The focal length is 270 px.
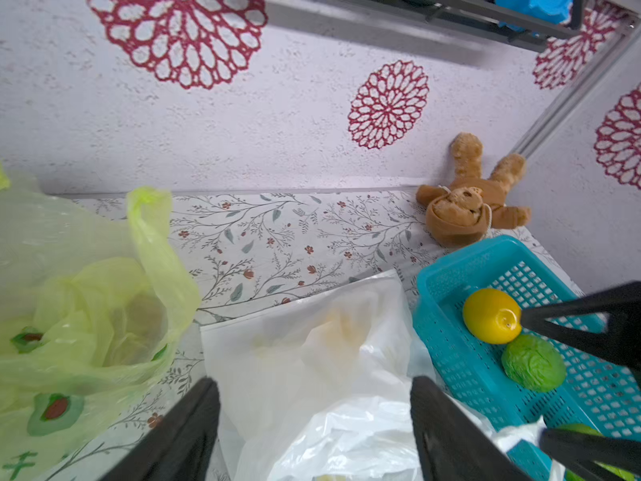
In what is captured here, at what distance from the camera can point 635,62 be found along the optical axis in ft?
1.760

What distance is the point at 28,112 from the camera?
1.167 feet

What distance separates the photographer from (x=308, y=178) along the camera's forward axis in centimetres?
58.8

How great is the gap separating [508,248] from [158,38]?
617 millimetres

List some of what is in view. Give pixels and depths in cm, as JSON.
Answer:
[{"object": "yellow lemon", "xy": [491, 316], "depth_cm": 42.3}]

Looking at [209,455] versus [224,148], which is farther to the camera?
[224,148]

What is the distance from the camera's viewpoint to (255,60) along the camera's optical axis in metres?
0.392

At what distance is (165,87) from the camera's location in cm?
38.4

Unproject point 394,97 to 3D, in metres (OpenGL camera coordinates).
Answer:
(0.139, 0.254, -0.505)

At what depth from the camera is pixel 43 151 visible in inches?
15.56

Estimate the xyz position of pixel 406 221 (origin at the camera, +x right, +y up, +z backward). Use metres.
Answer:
(0.190, 0.040, -0.595)

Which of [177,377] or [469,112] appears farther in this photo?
[469,112]

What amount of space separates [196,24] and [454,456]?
17.97 inches

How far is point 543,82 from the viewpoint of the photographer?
0.573m

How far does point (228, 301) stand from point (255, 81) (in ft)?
1.036

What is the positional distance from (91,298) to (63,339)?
1.80 inches

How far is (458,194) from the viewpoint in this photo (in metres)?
0.552
